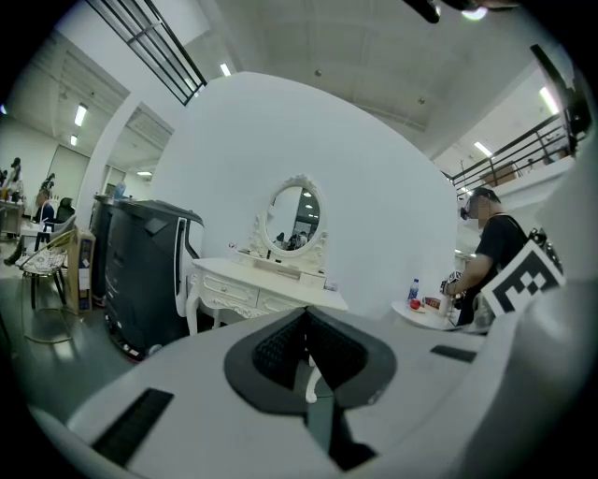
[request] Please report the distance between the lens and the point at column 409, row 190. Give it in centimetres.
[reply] 109.8
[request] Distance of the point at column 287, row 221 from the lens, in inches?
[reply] 45.8
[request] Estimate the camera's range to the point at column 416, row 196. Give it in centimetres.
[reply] 109.1
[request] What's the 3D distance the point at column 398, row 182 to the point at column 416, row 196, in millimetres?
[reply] 224
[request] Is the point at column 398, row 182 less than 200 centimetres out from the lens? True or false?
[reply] true
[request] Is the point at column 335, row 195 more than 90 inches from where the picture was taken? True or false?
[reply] false
